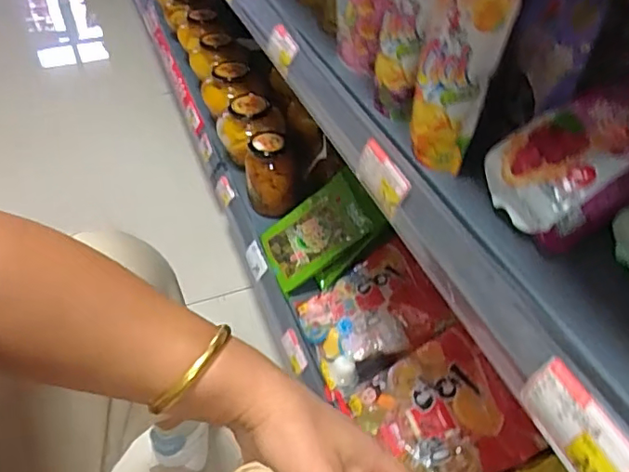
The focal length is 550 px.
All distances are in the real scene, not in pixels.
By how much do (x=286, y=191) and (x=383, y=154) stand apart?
0.527m

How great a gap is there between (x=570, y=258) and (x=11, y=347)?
357 mm

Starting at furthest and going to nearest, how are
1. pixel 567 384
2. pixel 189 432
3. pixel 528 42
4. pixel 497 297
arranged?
pixel 189 432 > pixel 528 42 > pixel 497 297 > pixel 567 384

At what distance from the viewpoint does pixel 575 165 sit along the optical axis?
0.370m

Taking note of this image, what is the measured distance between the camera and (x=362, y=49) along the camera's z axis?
1.830 feet

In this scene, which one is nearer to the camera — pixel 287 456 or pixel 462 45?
pixel 287 456

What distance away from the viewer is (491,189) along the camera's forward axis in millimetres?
413

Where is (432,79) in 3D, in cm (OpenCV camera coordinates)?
(9.2, -12.2, 42.6)

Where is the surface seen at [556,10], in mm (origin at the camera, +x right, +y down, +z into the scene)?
(179, -167, 405)

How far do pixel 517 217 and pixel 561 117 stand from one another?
0.275ft

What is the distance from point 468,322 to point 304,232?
1.743 ft

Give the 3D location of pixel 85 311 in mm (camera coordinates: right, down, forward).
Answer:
(-125, 41, 296)

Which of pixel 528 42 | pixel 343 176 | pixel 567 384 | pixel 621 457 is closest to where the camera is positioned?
pixel 621 457

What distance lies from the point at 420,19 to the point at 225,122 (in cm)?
68.8

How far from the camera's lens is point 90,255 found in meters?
0.320

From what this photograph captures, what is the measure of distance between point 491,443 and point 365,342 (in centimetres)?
20.3

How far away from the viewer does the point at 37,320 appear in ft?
0.953

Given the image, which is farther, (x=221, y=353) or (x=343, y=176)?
(x=343, y=176)

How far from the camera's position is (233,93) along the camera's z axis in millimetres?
1163

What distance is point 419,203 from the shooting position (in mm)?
441

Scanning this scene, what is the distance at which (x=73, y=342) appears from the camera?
0.297 meters

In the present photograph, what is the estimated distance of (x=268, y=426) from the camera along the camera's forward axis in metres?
0.312
